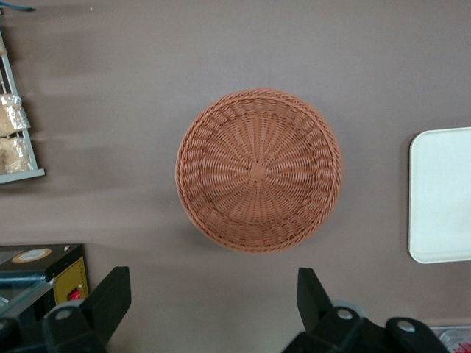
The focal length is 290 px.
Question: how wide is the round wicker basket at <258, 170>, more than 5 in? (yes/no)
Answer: Yes

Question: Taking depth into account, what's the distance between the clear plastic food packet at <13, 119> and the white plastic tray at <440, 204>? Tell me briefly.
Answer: Around 32 in, point to point.

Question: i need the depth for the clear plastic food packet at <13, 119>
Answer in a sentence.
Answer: The depth is 20 in.

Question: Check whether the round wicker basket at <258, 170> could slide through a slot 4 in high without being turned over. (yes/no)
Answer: Yes

